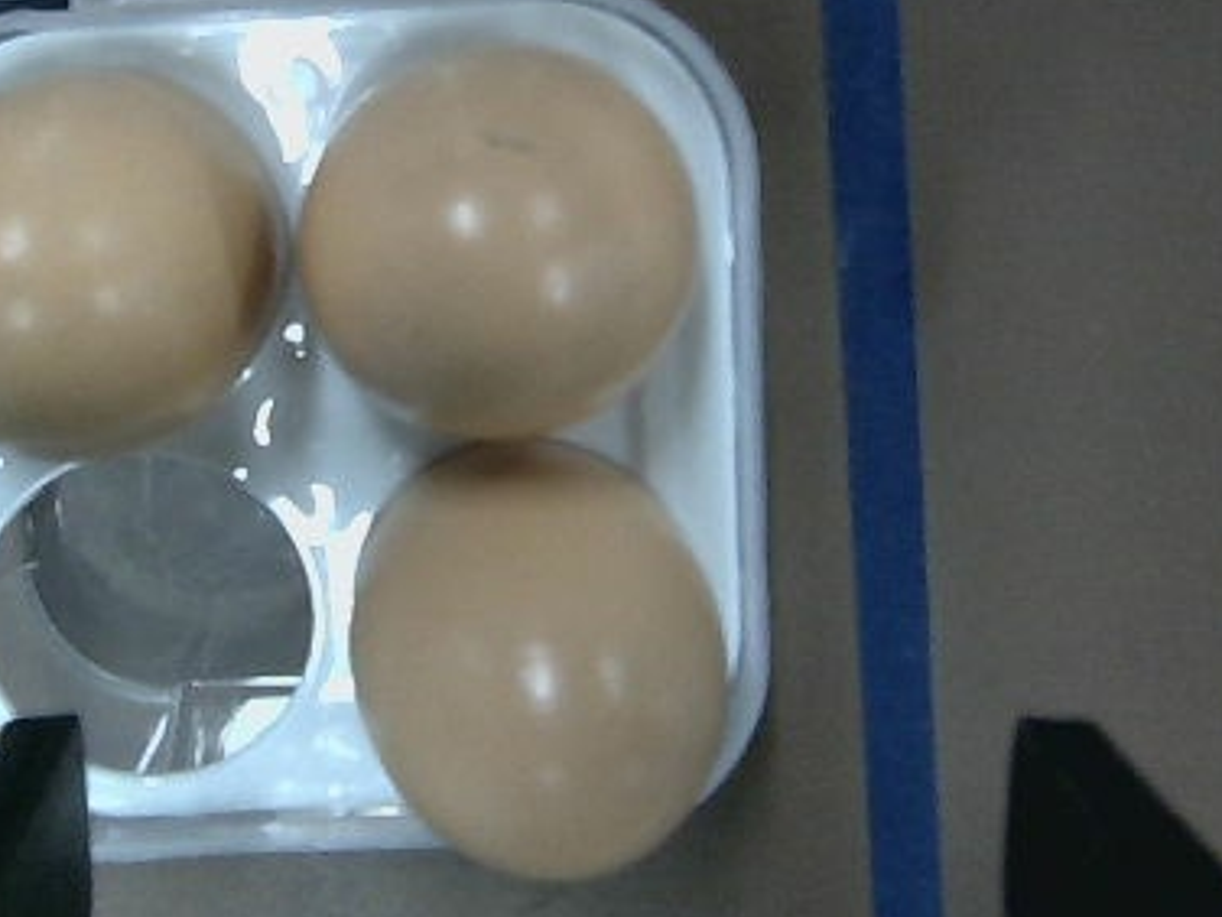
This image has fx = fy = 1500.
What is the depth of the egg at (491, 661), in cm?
16.0
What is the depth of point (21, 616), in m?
0.199
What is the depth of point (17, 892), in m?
0.119
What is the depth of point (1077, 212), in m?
0.201
